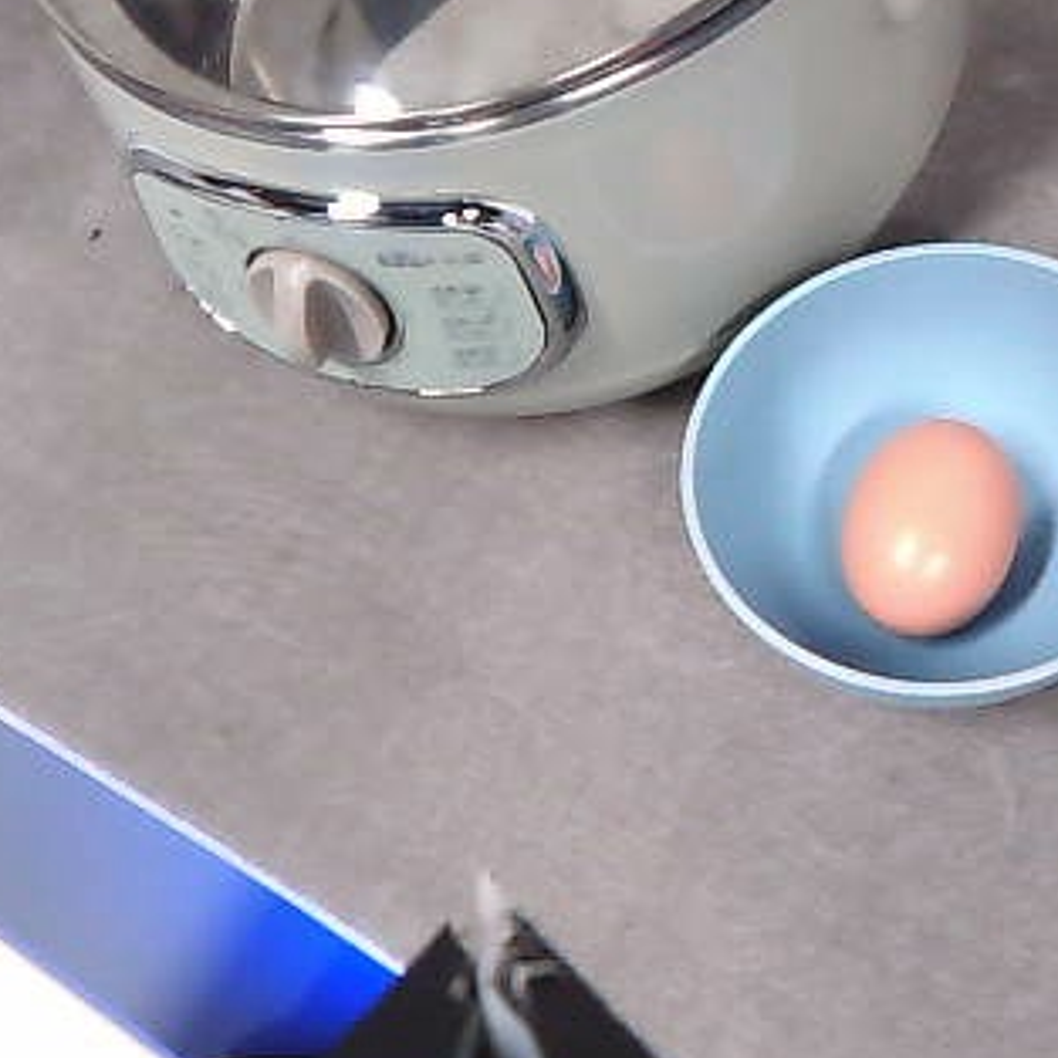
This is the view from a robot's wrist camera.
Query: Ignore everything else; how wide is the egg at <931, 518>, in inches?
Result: 1.7 inches
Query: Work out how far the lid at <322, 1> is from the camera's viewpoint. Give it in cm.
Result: 46.0 centimetres
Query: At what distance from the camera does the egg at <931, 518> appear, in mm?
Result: 375 millimetres
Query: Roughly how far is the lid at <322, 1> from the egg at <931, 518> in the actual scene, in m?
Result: 0.243 metres
